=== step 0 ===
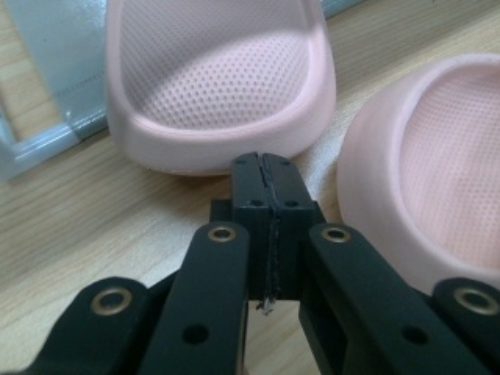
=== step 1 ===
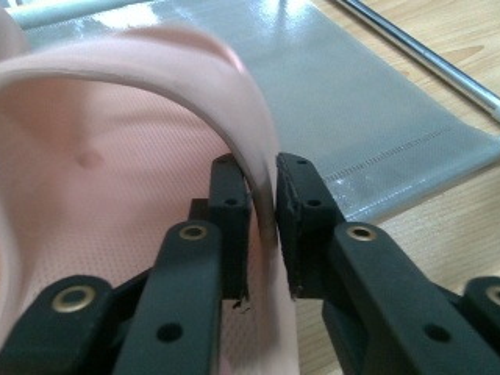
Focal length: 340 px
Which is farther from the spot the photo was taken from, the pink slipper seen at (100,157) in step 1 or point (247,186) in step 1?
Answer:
pink slipper seen at (100,157) in step 1
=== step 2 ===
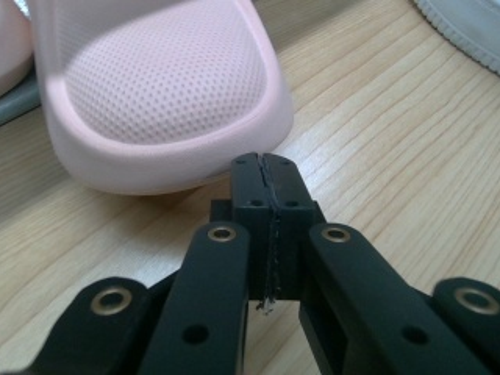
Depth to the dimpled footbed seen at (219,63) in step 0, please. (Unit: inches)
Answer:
4.4
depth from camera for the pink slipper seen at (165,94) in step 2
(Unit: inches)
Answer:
4.0
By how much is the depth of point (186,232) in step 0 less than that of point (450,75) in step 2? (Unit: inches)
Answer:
2.2
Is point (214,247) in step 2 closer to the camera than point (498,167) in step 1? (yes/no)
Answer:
Yes
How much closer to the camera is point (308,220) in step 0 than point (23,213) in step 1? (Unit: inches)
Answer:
1.4
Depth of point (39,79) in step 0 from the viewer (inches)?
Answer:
6.4
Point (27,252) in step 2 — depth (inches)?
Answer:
4.7
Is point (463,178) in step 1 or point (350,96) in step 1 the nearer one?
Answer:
point (463,178) in step 1
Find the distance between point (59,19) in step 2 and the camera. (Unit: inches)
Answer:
4.8
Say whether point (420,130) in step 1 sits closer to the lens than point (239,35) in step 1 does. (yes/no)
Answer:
Yes
